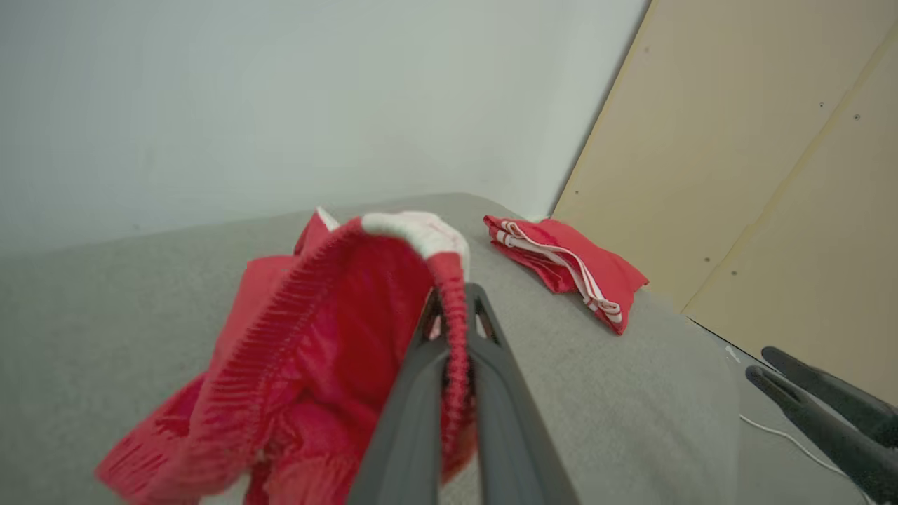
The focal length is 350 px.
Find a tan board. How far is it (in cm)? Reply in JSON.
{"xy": [675, 107], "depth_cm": 108.6}
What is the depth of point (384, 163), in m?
0.70
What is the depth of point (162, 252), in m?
0.29
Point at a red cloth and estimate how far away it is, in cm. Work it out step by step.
Pixel: (547, 246)
Edge pixels: (499, 218), (631, 303)
Span in pixels = √((631 - 499)² + (303 - 218)²) = 157 px
True span ≈ 18.0 cm
Distance from the camera = focal length · true span / span in pixels = 350 · 18.0 / 157 = 40.1 cm
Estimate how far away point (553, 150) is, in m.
1.19
